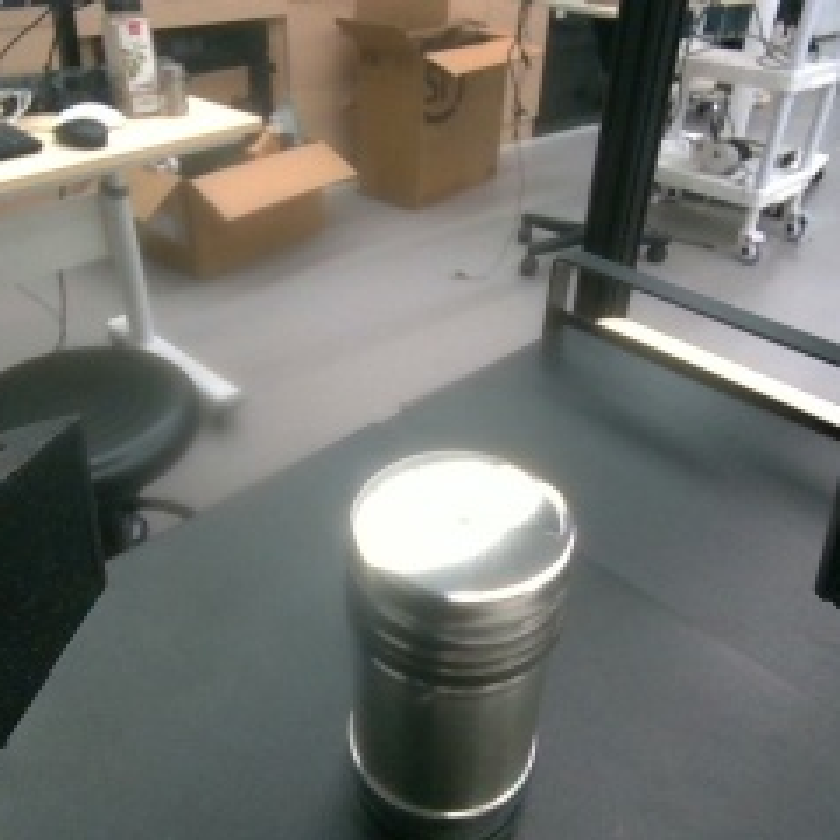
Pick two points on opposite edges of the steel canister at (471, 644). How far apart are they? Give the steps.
Actual span ≈ 3.4 cm
Endpoints: (355, 644), (551, 644)
Span in the image = 551 - 355 = 196 px
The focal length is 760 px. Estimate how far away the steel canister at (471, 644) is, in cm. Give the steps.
Distance from the camera = focal length · actual span / span in the image = 760 · 3.4 / 196 = 13.2 cm
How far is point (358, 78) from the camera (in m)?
2.60
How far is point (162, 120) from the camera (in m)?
1.30
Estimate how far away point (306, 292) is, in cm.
217.7
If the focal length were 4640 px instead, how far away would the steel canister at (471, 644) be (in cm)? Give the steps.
Distance from the camera = focal length · actual span / span in the image = 4640 · 3.4 / 196 = 80.5 cm
